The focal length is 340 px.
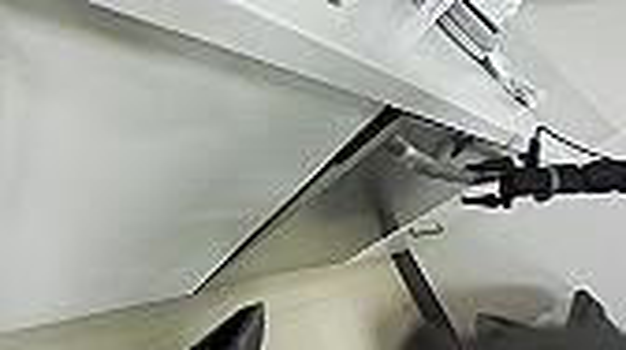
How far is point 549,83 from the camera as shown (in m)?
1.261

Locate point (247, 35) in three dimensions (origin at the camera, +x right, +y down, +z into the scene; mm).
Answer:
(-49, -105, 254)

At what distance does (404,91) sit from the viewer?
0.401 m

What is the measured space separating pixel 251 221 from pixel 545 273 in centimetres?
119.8

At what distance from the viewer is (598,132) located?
1.168 metres

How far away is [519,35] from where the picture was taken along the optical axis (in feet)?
4.362

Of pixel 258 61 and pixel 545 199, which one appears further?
pixel 545 199

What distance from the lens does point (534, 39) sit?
1.312m

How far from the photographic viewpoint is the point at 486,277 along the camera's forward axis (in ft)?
4.617

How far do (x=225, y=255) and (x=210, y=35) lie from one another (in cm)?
62.0

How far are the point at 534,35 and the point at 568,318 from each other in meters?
1.025

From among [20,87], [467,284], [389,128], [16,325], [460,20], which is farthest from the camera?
[467,284]

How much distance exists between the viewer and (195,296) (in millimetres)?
1003

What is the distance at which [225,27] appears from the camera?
24.2cm

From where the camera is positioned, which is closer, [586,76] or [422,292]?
[586,76]

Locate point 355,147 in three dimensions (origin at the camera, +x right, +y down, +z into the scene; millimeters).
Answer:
(66, -44, 519)

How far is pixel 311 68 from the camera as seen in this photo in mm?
308

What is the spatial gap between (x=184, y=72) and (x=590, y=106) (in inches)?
55.48

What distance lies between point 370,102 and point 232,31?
9.52 inches

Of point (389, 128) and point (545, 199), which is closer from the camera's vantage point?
point (389, 128)

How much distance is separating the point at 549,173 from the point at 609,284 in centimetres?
81.7

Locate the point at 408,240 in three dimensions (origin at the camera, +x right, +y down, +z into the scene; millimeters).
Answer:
(410, 280, 1456)

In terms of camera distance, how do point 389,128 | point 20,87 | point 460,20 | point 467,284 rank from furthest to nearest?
point 467,284, point 460,20, point 389,128, point 20,87
